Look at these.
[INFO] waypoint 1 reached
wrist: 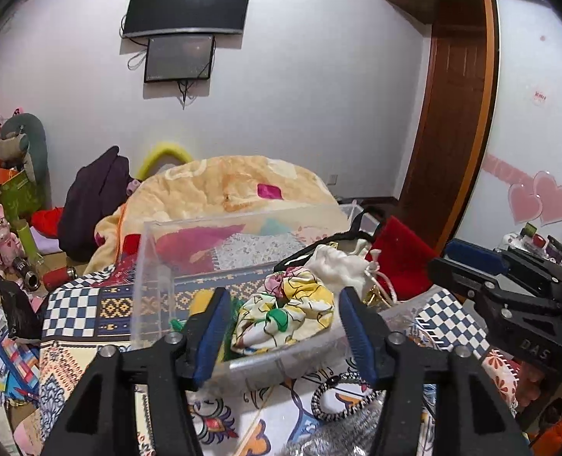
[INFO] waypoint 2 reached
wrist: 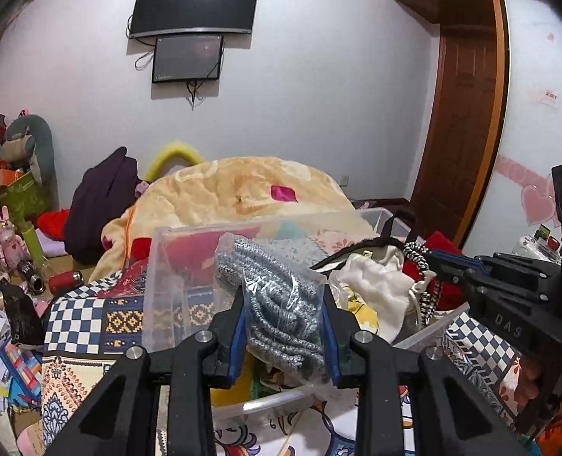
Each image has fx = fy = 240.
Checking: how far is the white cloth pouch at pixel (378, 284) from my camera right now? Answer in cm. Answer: 15.0 cm
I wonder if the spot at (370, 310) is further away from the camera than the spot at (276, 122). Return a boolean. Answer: false
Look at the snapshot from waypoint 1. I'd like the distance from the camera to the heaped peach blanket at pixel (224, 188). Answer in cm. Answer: 73.9 cm
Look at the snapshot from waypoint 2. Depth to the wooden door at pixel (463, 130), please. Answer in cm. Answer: 147.6 cm
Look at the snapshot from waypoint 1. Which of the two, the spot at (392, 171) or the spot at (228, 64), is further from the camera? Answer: the spot at (392, 171)
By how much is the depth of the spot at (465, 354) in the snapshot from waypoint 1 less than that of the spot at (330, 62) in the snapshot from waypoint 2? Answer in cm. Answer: 129.5 cm
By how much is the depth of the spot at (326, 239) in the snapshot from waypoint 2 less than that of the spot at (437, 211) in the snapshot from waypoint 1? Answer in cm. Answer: 159.3 cm
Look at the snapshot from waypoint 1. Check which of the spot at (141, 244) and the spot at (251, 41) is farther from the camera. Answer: the spot at (251, 41)
